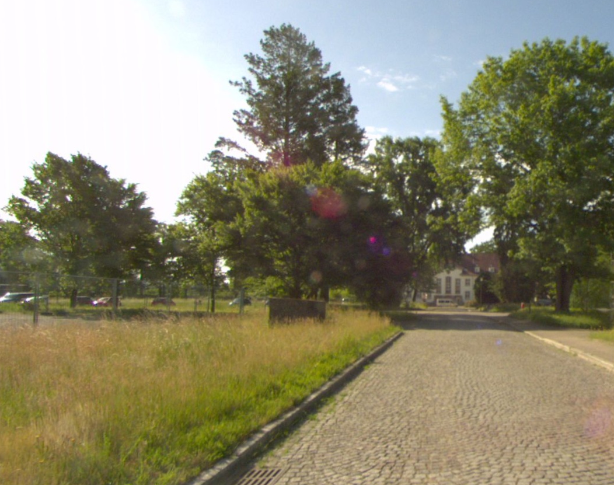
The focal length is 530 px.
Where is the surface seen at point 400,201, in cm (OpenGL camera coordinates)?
(1447, 616, -7973)

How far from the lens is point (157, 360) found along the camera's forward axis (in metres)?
9.58

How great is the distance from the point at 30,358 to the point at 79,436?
13.8 ft

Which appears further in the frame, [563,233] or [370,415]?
[563,233]

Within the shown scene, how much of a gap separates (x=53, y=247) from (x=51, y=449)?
40261 mm

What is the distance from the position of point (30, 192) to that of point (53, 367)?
3735 centimetres

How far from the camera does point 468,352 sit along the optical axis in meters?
15.3

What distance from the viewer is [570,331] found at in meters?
25.0

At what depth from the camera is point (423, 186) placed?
240ft

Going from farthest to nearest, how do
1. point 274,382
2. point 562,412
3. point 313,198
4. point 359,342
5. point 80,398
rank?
1. point 313,198
2. point 359,342
3. point 274,382
4. point 562,412
5. point 80,398

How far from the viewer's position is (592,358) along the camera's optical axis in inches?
515

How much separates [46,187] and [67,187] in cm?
252

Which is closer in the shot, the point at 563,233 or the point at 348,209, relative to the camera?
the point at 563,233

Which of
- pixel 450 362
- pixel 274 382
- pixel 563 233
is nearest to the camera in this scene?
pixel 274 382

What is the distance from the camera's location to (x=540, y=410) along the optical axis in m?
7.34

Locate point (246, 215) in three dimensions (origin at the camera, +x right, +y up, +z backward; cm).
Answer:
(-319, 155, -3562)

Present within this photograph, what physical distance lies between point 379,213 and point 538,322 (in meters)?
13.1

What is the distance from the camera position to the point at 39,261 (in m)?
45.2

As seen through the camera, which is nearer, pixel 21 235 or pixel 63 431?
pixel 63 431

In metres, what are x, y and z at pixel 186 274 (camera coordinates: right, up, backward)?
(-7.83, -2.42, -41.59)

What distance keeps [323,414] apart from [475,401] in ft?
8.20

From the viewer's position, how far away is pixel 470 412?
7.51 m

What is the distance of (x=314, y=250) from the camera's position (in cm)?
3646
